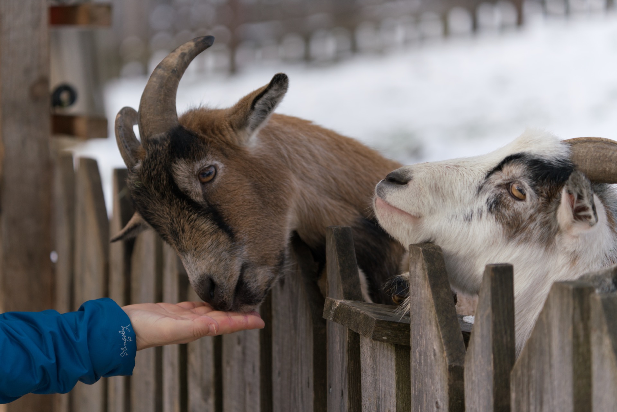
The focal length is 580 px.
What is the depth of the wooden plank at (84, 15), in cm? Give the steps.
Edges: (49, 13), (111, 14)
Actual span ≈ 39.1 cm
Span in the image = √((111 − 49)² + (14 − 13)²) = 62 px
Depth = focal length × actual span / span in the image = 580 × 39.1 / 62 = 365.8 cm
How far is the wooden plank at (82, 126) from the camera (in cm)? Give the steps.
Edges: (51, 125), (107, 128)
Actual span ≈ 34.6 cm
Span in the image = √((107 − 51)² + (128 − 125)²) = 56 px
Depth = focal length × actual span / span in the image = 580 × 34.6 / 56 = 358.4 cm
